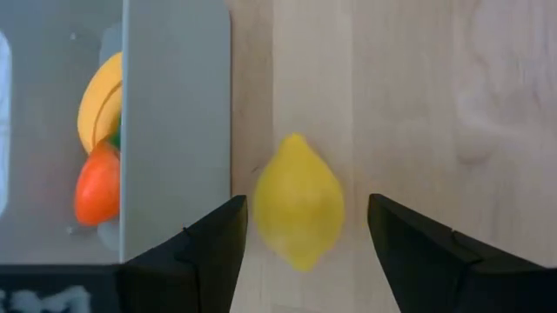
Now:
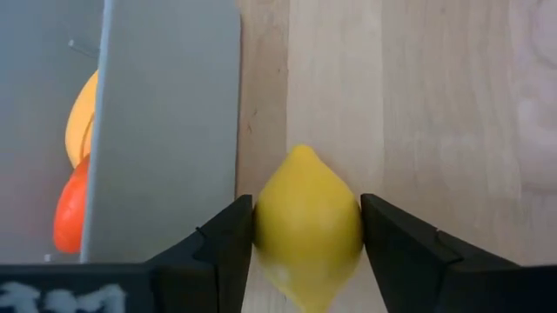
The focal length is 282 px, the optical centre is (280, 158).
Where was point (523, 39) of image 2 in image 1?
[463, 41]
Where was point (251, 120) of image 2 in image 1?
[242, 108]
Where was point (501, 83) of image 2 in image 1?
[446, 77]
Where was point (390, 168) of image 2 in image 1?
[358, 148]
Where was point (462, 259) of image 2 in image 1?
on the gripper
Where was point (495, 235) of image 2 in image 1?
[436, 199]
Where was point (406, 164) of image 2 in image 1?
[371, 145]
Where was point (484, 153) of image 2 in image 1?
[431, 135]
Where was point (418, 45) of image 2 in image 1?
[382, 44]
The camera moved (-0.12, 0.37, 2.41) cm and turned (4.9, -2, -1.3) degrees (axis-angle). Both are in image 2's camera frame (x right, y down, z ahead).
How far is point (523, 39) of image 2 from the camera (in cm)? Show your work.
Match in image 1: (463, 41)
Lens distortion: small
With the camera's turn undone = (463, 41) rotated by (-4.9, 2, 1.3) degrees = (474, 70)
Shift in x = 474 - 523 = -49 px
Pixels from centre = 474 - 280 = 194 px
Depth = (focal length * move right - pixels from centre * move ahead) / shift = (282 * (-0.12) - 194 * 2.41) / (-49) = (-33.84 - 467.54) / (-49) = -501.38 / (-49) = 10.2 cm
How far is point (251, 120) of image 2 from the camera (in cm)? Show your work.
Match in image 1: (242, 108)
Lens distortion: small
With the camera's turn undone = (242, 108) rotated by (-4.9, 2, 1.3) degrees = (253, 132)
Shift in y = 132 - 120 = 12 px
Pixels from centre = 132 - 158 = -26 px
Depth = (focal length * move down - pixels from centre * move ahead) / shift = (282 * 0.37 - (-26) * 2.41) / 12 = (104.34 - (-62.66)) / 12 = 167 / 12 = 13.9 cm
